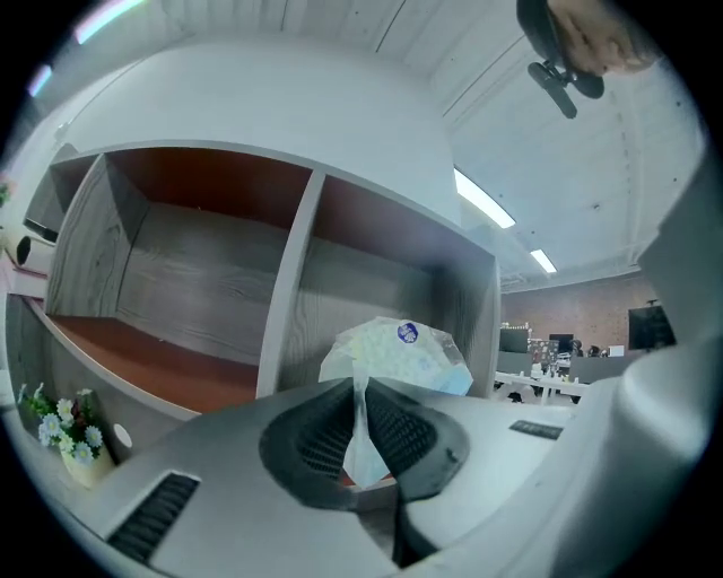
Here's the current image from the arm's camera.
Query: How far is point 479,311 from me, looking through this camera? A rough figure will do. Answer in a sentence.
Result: The camera sees point 479,311 at a depth of 9 in.
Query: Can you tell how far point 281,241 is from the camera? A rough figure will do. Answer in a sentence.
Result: Measured from the camera, point 281,241 is 9 in away.
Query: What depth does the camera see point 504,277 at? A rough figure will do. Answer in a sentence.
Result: The estimated depth of point 504,277 from the camera is 148 in.
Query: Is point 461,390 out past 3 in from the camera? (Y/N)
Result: Y
